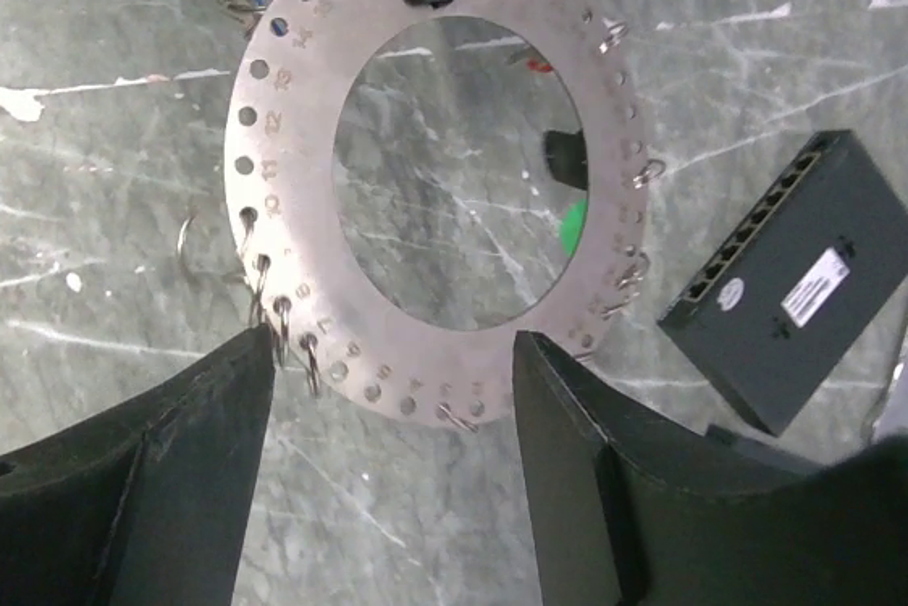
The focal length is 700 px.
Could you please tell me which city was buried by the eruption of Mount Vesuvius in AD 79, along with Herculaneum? Pompeii was buried by that eruption along with Herculaneum.
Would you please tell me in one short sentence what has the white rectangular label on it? The white rectangular label is on the dark box with a row of ports.
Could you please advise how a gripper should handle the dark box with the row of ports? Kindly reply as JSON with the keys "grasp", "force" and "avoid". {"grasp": "hold it by two opposite sides of the casing", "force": "gentle but firm", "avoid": "pressing into the row of ports"}
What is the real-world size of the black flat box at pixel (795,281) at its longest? 16.0 centimeters
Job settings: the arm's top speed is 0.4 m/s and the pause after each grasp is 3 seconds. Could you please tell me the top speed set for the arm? 0.4 m/s
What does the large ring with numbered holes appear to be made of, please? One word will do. Metal
